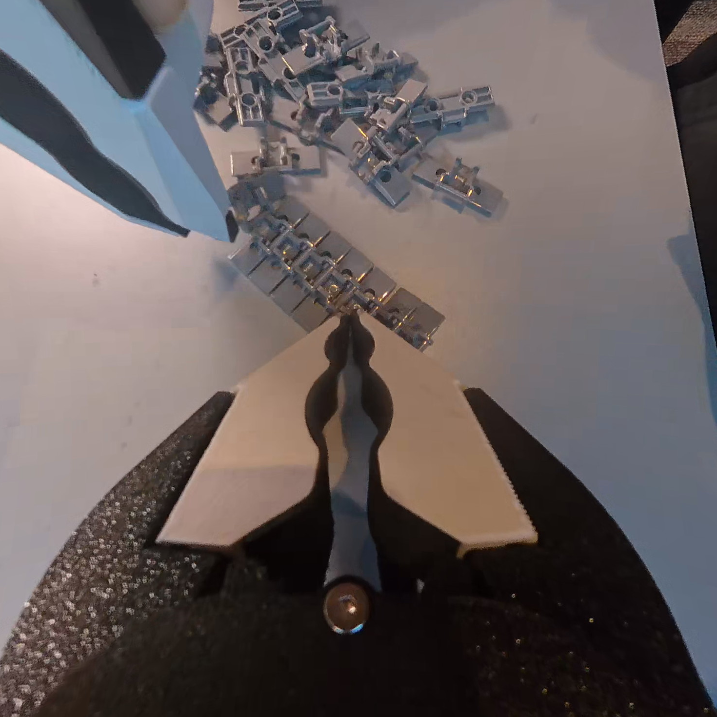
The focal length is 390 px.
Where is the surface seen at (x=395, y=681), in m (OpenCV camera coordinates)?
(0.004, 0.037, 0.045)

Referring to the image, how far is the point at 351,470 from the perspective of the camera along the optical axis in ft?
0.50

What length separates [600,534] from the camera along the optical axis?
0.07 m

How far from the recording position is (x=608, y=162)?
17.3 cm

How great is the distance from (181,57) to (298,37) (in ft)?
0.36

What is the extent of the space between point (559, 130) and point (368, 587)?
0.654 ft

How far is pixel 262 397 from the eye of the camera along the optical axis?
0.311 ft

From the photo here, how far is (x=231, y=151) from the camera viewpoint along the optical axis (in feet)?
0.56

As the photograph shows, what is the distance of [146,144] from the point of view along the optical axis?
0.305ft

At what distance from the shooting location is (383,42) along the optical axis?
0.18m

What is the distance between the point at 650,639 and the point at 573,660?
1.4cm

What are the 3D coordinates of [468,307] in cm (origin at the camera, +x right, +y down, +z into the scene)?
(4.5, -2.1, 16.2)

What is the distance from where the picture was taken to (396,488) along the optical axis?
7.3 cm

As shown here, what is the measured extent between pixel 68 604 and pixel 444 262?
15.4 centimetres

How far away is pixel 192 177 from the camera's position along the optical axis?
10.9 cm

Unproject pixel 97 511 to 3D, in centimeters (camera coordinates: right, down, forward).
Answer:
(-4.7, 2.8, 7.1)

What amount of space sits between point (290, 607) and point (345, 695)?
0.039 ft
